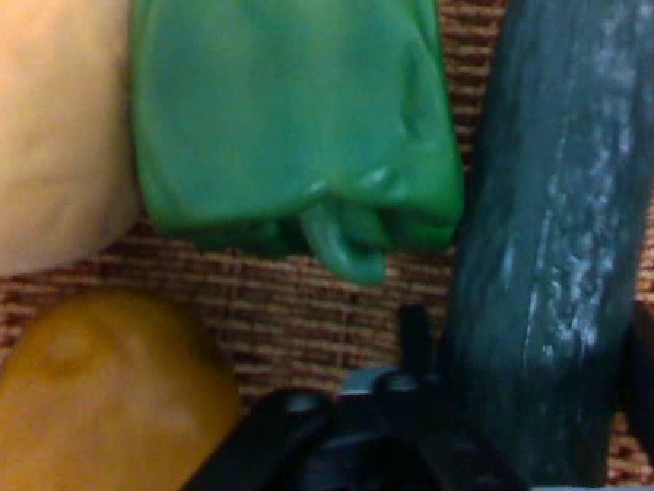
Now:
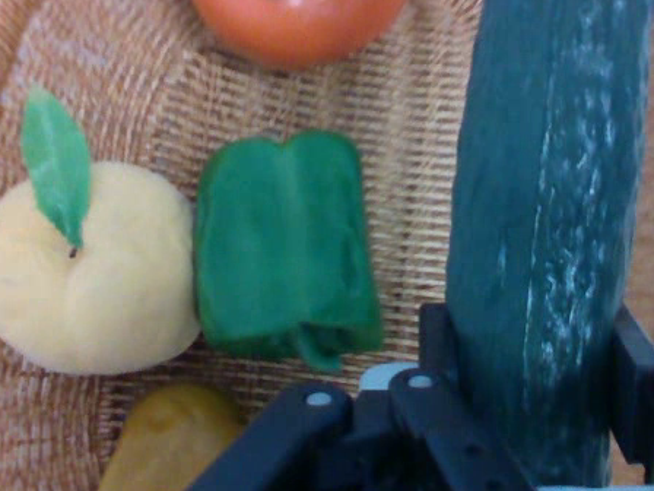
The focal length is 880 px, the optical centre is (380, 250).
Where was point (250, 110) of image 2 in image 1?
out of view
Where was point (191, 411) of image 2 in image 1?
[127, 345]
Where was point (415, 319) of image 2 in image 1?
hidden
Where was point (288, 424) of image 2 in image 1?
on the gripper
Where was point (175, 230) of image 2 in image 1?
[93, 18]
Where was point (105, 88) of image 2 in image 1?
out of view
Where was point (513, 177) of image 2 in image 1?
moved
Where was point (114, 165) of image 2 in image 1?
out of view
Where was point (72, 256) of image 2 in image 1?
out of view
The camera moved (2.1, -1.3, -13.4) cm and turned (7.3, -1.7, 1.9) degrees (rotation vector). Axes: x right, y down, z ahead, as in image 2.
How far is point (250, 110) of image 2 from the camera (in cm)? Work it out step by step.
Match in image 1: out of view, so can't triangulate
Estimated depth ≈ 37.3 cm
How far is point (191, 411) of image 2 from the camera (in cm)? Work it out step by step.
Match in image 1: (127, 345)
Lens distortion: small
With the camera's turn undone = (127, 345) rotated by (-7.3, 1.7, -1.9) degrees = (155, 468)
Shift in y = 468 - 411 = 57 px
Pixels from centre = 468 - 250 = 218 px
Depth = (focal length · move down - pixels from centre · move ahead) / shift = (880 · (-1.3) - 218 · (-13.4)) / 57 = (-1144 - (-2921.2)) / 57 = 1777.2 / 57 = 31.2 cm
